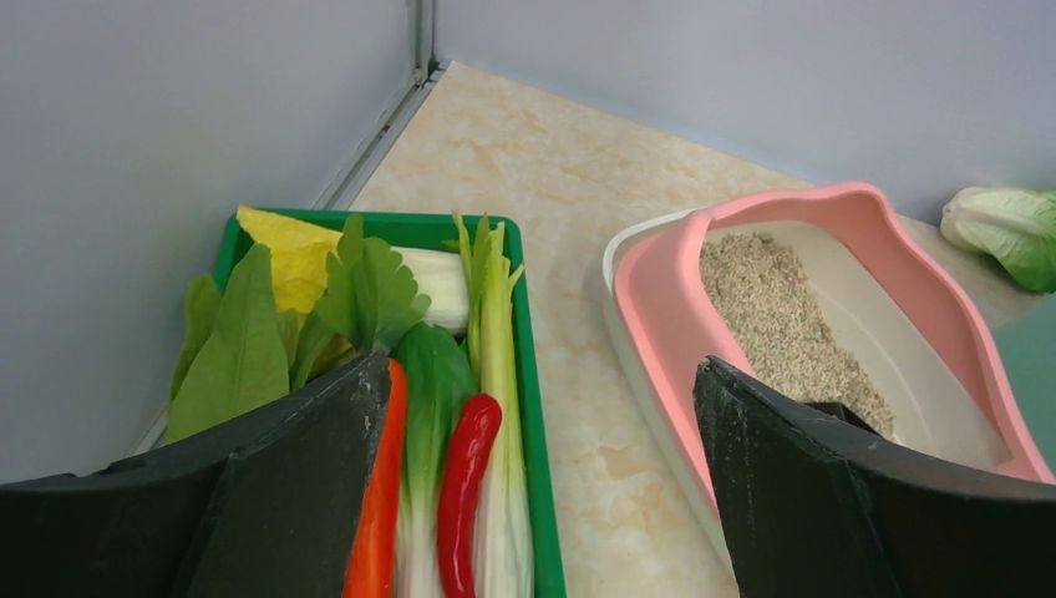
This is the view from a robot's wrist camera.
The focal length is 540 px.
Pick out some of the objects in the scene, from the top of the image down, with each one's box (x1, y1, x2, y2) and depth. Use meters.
1. pink and white litter box: [603, 182, 1054, 571], 0.486 m
2. green cabbage: [940, 187, 1056, 293], 0.631 m
3. yellow vegetable: [237, 206, 468, 335], 0.387 m
4. green plastic tray: [214, 208, 567, 598], 0.482 m
5. green leafy vegetable: [455, 213, 533, 598], 0.339 m
6. green leafy vegetable: [315, 214, 430, 353], 0.369 m
7. green leafy vegetable: [167, 244, 290, 442], 0.318 m
8. green leafy vegetable: [169, 275, 222, 401], 0.365 m
9. green leafy vegetable: [279, 310, 299, 368], 0.334 m
10. green leafy vegetable: [290, 310, 336, 392], 0.349 m
11. green leafy vegetable: [394, 323, 477, 598], 0.377 m
12. orange carrot: [342, 358, 407, 598], 0.306 m
13. red chili pepper: [437, 394, 502, 598], 0.350 m

